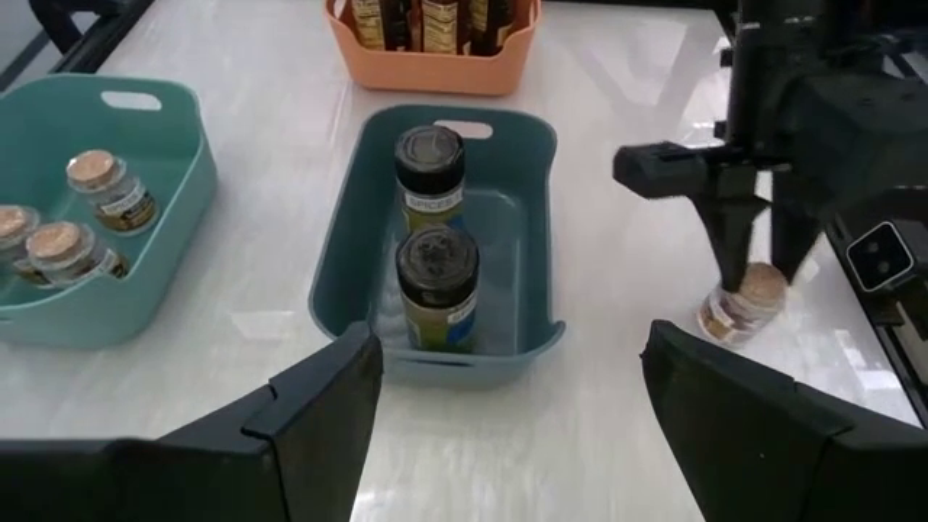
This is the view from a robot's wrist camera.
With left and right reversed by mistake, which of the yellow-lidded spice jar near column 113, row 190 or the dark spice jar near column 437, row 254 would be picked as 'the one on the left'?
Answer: The dark spice jar
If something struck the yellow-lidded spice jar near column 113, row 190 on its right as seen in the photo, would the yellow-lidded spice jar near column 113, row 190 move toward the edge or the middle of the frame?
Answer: The edge
